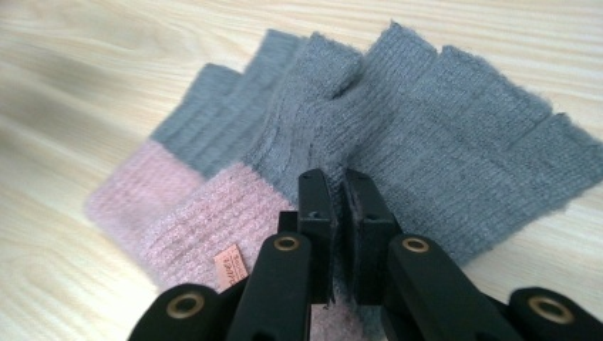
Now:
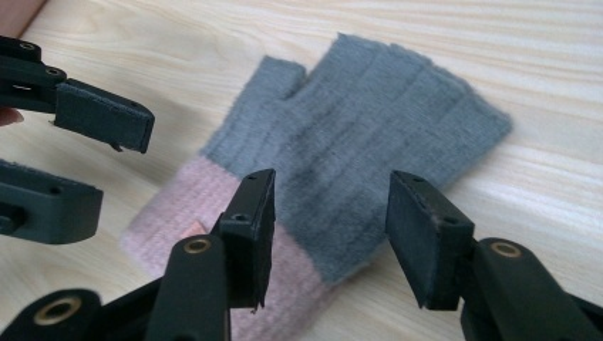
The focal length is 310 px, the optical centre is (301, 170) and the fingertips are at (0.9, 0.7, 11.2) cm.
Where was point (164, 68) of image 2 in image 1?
[105, 55]
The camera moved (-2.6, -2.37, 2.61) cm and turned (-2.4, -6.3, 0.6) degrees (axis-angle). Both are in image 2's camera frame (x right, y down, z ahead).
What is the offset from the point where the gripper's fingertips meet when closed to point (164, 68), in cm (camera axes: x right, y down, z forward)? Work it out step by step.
Match in image 1: (105, 55)
Lens distortion: small
Corrected for the turn = (105, 55) rotated by (2.4, 6.3, -0.6) degrees = (146, 49)
Shift in y = 49 - 68 = -19 px
Pixels from centre = 49 - 170 = -121 px
Depth = (focal length * move down - pixels from centre * move ahead) / shift = (310 * (-2.37) - (-121) * 2.61) / (-19) = (-734.7 - (-315.81)) / (-19) = -418.89 / (-19) = 22.0 cm
Right of the camera = (x - centre x) * depth / focal length = (164 - 301) * 22.0 / 310 = -9.7 cm
Down from the camera = (y - centre y) * depth / focal length = (68 - 170) * 22.0 / 310 = -7.2 cm
Offset = (right, down, depth) - fingertips = (-9.7, -7.2, 22.0) - (0.9, 0.7, 11.2) = (-10.6, -7.9, 10.8) cm
If I closed now, would that point be between the fingertips? no
